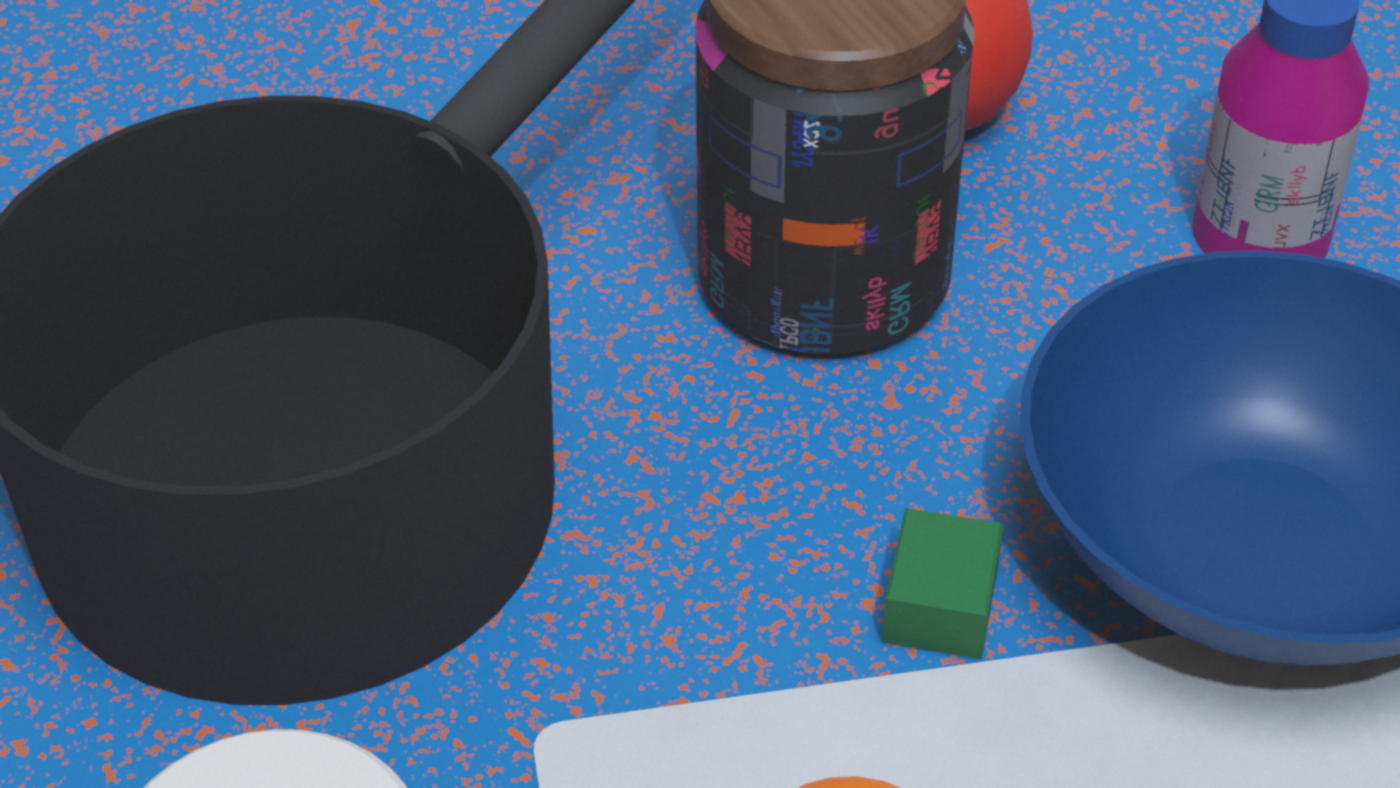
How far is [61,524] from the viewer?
658mm

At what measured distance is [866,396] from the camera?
78.3 cm

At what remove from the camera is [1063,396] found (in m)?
0.732

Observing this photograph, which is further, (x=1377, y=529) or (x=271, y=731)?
(x=1377, y=529)

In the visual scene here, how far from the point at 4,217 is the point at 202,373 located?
103mm

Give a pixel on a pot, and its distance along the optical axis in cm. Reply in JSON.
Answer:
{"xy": [282, 364], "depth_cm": 78.9}

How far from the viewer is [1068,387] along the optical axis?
2.411 feet

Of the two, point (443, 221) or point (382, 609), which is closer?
point (382, 609)

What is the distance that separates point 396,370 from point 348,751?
25.1 cm

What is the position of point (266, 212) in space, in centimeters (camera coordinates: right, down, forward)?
(-14.2, -5.9, 77.2)

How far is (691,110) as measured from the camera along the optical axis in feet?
2.919

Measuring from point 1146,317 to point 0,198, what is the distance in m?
0.411

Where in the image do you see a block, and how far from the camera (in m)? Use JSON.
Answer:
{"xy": [942, 583], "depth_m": 0.697}

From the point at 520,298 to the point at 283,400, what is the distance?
9.5cm

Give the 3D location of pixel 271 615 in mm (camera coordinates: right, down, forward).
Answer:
(-120, 62, 664)

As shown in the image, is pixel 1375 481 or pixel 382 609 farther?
pixel 1375 481

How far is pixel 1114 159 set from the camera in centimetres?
86.8

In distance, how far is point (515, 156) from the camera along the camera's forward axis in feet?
2.859

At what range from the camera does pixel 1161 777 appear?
67.3 cm
